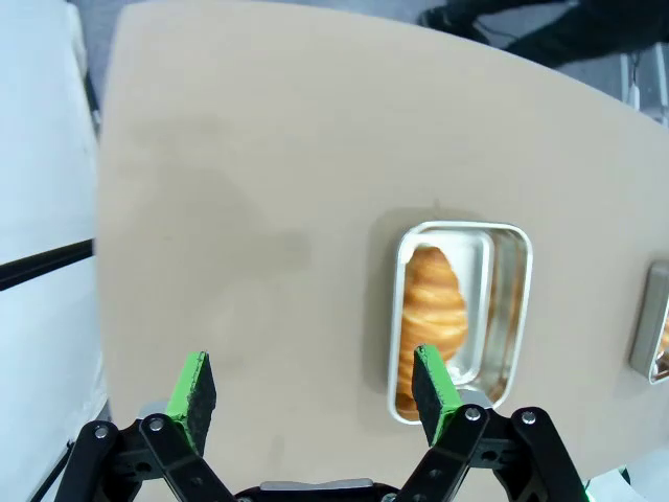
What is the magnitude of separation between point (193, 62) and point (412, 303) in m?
0.287

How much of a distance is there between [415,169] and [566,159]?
7.27 inches

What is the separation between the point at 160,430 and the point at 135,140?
0.286 m

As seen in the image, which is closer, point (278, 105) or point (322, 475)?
point (278, 105)

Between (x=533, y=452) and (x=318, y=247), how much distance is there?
10.63 inches

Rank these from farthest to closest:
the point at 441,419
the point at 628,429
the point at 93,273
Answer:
the point at 93,273, the point at 628,429, the point at 441,419

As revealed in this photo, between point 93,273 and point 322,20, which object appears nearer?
point 322,20

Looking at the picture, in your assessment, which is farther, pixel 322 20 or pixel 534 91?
pixel 534 91

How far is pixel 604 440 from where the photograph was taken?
46.0cm

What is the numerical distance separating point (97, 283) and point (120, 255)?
3.9 centimetres

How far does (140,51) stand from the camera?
27.9 cm

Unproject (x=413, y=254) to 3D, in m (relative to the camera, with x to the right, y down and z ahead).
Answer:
(0.070, -0.002, 0.332)

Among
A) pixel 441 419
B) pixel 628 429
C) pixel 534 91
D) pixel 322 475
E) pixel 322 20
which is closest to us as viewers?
pixel 441 419

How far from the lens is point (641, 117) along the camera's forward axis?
362mm

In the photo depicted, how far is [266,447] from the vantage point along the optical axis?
367 mm

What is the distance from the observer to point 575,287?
38.6 cm

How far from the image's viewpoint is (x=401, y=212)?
0.340 m

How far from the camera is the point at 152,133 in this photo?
296mm

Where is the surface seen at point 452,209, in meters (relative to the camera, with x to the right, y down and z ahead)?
(0.112, -0.044, 0.346)

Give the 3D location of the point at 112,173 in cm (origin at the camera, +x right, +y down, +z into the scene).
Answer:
(-20.0, -7.5, 29.6)

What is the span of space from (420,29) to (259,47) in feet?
0.497

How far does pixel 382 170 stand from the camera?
330mm

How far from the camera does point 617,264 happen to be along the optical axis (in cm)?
39.2
